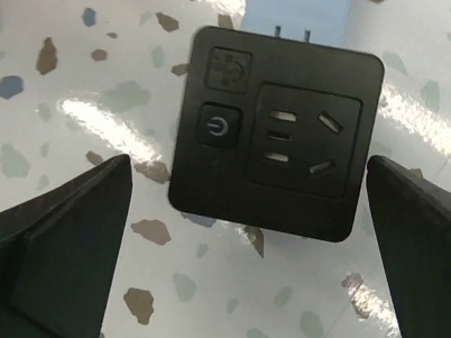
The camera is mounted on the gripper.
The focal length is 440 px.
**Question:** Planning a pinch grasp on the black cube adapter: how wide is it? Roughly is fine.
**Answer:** Roughly 68 mm

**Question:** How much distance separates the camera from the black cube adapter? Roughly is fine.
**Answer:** Roughly 157 mm

